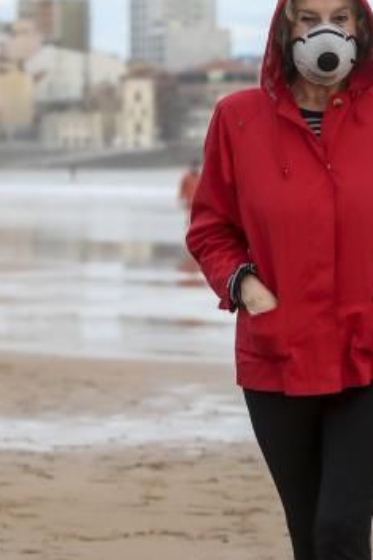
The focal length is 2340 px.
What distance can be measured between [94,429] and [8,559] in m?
3.80

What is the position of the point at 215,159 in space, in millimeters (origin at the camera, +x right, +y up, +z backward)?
(57, 239, -4642)

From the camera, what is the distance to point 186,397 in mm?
12639

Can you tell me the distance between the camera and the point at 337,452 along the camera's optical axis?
448cm

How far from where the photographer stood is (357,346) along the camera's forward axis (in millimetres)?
4435

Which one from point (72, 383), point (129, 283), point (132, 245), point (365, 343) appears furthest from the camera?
point (132, 245)

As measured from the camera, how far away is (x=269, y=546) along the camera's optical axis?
7533mm

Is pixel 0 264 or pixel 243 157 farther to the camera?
pixel 0 264

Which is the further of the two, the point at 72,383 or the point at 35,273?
the point at 35,273

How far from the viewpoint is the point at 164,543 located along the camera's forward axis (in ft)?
25.1

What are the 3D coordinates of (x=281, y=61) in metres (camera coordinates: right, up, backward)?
(0.19, 0.43, -4.61)

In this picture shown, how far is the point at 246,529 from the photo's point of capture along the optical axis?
7906 mm

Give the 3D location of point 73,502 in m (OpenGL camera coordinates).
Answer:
(-0.41, -0.82, -8.62)

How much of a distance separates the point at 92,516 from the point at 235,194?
12.4 feet

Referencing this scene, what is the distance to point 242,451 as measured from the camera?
33.2 feet

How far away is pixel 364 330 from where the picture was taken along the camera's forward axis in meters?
4.45

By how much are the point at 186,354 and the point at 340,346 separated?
10875 millimetres

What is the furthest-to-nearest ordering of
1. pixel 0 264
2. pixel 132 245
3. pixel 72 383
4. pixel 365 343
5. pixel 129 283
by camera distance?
pixel 132 245 > pixel 0 264 > pixel 129 283 > pixel 72 383 > pixel 365 343

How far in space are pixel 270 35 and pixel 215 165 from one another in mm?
280

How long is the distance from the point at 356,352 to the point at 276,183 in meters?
0.36

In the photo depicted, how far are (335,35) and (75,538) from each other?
360cm

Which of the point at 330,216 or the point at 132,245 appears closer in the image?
the point at 330,216

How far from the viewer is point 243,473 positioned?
30.8 feet
